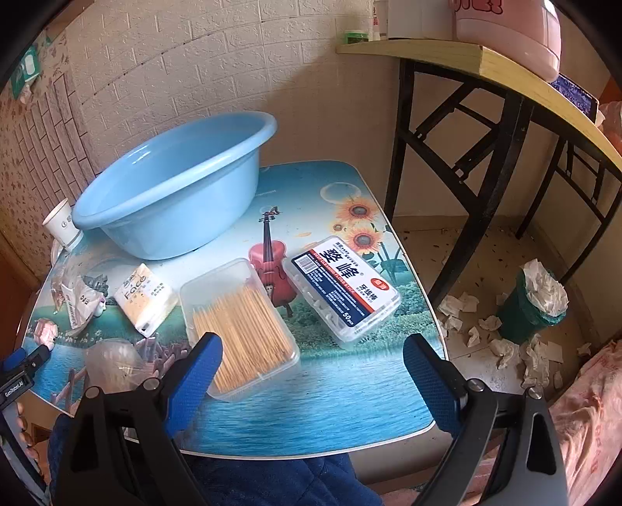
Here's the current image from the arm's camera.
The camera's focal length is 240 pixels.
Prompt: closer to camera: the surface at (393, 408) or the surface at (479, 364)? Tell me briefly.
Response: Looks like the surface at (393, 408).

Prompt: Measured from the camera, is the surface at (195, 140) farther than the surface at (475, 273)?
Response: no

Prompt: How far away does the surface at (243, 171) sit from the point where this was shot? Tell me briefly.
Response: About 198 mm.

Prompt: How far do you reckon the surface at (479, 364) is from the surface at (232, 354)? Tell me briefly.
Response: Around 805 mm.

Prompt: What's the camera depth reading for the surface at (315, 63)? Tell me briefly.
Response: Maybe 472 mm.

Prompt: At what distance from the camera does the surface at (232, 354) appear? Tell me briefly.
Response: Roughly 144 mm from the viewpoint.

